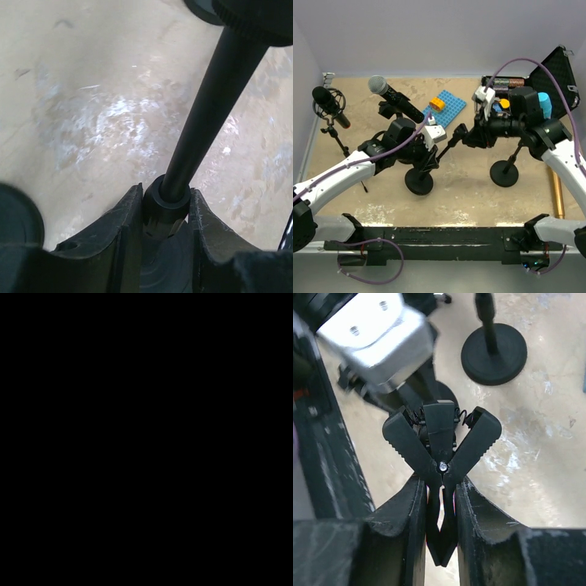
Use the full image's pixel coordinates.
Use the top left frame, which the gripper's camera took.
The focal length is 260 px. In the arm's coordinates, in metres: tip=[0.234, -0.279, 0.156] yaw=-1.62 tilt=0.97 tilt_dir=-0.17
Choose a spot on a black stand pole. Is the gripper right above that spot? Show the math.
Black stand pole: pixel (210, 104)
Spot straight below the gripper: (148, 186)
Offset right in the image ≈ 0.003 m
Offset up in the image ≈ 0.028 m
Image right, in the arm's axes = (cos(yaw), sin(yaw)) = (cos(-1.62), sin(-1.62)) = (-0.049, -0.999)
Image up, in the arm's axes = (-sin(yaw), cos(yaw)) = (0.999, -0.049)
Move = offset right × image right + offset up × image up = 0.003 × (-0.049, -0.999) + 0.028 × (0.999, -0.049) = (0.028, -0.004) m
Target = tip + move = (0.234, -0.279) + (0.028, -0.004) = (0.262, -0.283) m
Distance to move = √(0.028² + (-0.004)²) = 0.028 m
Lined up (within 0.02 m)? 0.028 ≥ 0.02, so no
